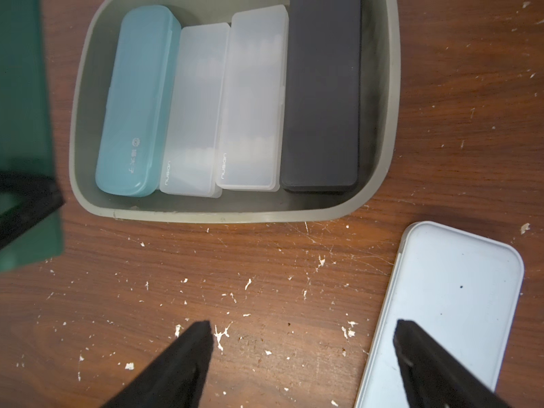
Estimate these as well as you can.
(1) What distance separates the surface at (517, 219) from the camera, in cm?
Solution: 19.0
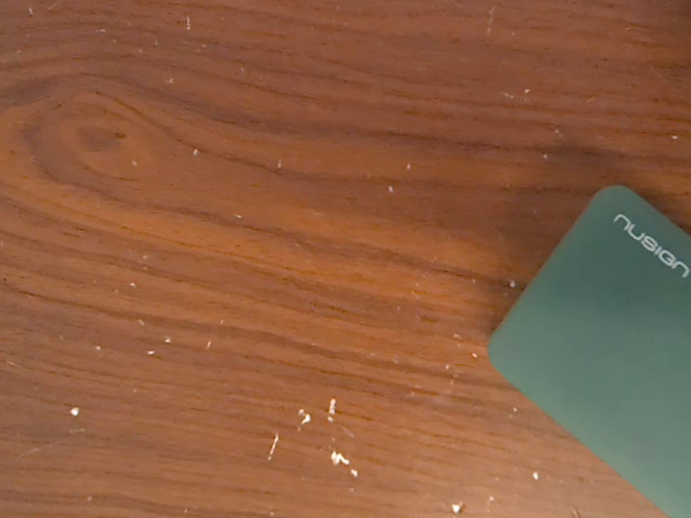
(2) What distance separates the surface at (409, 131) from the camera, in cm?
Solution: 22.6
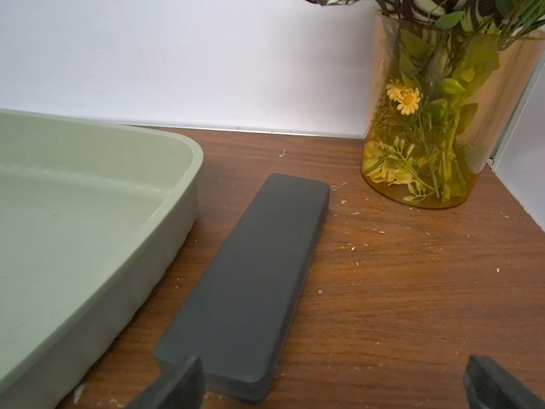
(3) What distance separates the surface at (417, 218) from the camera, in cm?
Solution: 29.2
